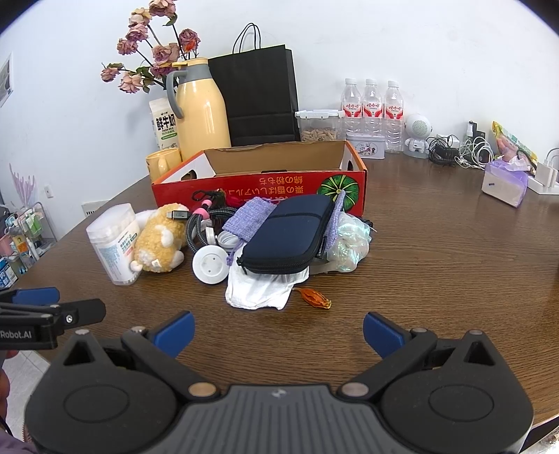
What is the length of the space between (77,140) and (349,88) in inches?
49.10

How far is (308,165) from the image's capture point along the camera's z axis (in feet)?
1.793

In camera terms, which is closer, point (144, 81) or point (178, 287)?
point (178, 287)

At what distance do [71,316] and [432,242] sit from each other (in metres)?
0.384

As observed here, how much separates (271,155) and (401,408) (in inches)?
21.90

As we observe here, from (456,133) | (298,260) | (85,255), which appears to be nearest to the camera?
(298,260)

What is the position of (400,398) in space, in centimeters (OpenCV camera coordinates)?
(2.8, 3.4, 4.9)

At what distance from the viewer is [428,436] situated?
0.036 meters

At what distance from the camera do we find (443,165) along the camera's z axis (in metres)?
0.591

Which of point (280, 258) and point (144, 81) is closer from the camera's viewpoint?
point (280, 258)

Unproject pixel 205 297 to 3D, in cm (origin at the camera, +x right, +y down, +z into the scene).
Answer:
(-7.5, 4.6, 25.5)

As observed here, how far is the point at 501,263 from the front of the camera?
9.65 inches

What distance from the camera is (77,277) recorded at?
11.96 inches

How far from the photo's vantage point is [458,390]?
0.153ft

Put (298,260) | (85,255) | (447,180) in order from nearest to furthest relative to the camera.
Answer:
(298,260) < (85,255) < (447,180)

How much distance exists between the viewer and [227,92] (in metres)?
0.636

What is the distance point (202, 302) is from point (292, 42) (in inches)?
30.34

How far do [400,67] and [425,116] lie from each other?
17.1 cm

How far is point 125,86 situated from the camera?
1.730 feet

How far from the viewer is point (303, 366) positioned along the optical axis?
183 millimetres

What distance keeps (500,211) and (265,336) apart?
0.482m

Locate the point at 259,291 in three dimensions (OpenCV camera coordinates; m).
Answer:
(-0.019, 0.037, 0.241)

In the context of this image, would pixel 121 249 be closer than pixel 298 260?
No
